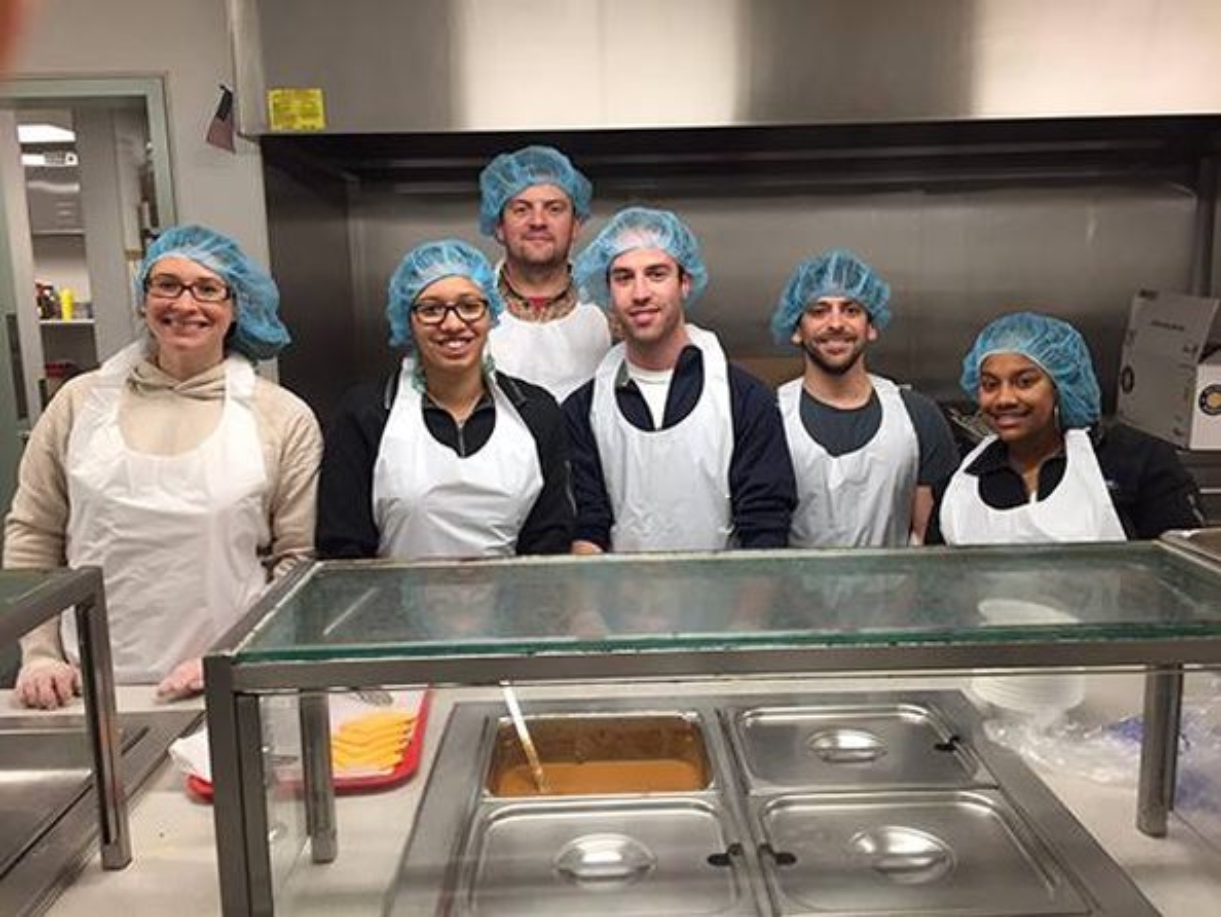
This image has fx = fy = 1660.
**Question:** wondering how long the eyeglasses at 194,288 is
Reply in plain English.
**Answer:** Around 0.15 m long.

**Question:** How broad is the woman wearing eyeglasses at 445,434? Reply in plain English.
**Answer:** Best guess: 0.40 m.

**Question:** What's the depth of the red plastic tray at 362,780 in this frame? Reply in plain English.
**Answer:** That's 2.20 m.

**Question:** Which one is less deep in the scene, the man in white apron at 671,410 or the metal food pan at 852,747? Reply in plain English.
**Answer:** The metal food pan, by the look of it.

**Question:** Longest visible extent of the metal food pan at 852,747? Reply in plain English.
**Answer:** Around 0.34 m long.

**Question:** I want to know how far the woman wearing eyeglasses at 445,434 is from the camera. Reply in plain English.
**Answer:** 2.87 m, roughly.

